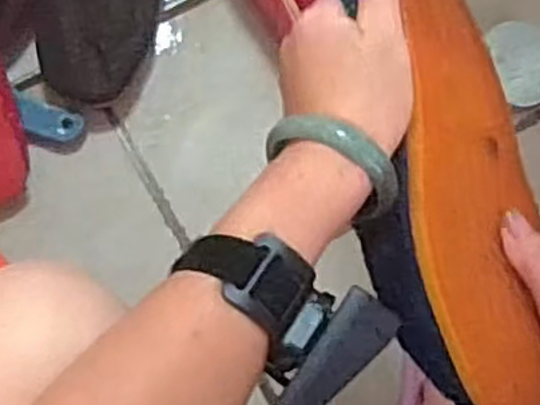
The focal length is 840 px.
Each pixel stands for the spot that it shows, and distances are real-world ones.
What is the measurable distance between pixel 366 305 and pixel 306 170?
6.8cm

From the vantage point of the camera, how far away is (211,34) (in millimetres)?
924

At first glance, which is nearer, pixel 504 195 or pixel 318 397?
pixel 318 397

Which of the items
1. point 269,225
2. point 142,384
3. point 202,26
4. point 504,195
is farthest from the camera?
point 202,26

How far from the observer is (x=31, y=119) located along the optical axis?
0.843 meters

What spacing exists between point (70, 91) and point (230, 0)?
0.669ft

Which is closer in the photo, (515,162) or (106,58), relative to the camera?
(515,162)

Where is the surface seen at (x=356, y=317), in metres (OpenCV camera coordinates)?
(0.040, 0.053, 0.386)

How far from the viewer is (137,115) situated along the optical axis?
899mm

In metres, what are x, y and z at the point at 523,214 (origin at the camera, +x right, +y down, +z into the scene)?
(0.136, 0.006, 0.451)

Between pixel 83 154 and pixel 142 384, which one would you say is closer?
pixel 142 384

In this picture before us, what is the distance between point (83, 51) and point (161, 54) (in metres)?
0.093

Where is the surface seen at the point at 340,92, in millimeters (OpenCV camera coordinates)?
(34, -53, 413)

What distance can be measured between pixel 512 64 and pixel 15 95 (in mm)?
530

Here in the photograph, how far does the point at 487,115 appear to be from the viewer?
448 millimetres

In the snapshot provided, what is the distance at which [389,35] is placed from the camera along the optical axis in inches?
16.30

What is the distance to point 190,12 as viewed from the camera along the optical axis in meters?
0.912

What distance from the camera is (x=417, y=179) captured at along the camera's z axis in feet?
1.356

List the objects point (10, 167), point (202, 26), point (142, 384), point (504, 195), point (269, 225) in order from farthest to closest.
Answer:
point (202, 26) > point (10, 167) > point (504, 195) > point (269, 225) > point (142, 384)

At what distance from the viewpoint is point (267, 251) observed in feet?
1.194

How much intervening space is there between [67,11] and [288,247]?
0.542 m

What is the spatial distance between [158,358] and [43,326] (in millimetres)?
64

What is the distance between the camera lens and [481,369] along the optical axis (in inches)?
16.28
